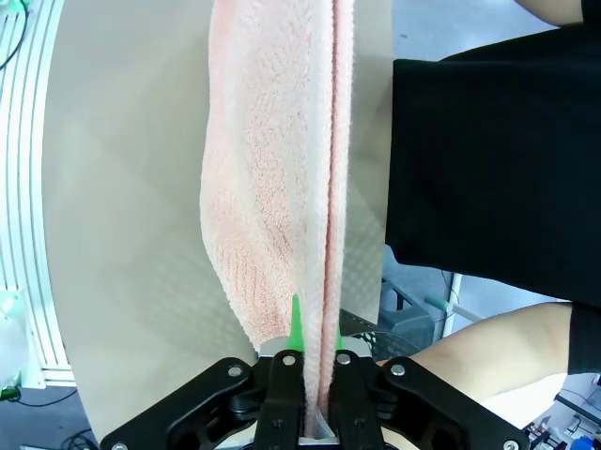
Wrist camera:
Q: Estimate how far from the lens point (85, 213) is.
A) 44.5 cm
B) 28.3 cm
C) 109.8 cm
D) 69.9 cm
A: A
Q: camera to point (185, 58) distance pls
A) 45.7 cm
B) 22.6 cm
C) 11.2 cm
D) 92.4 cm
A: A
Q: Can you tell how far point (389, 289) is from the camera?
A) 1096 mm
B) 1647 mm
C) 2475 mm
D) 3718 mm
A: B
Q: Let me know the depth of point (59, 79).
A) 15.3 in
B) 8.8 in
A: A
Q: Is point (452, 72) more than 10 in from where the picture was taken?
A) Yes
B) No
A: A
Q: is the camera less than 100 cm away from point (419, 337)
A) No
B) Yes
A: A
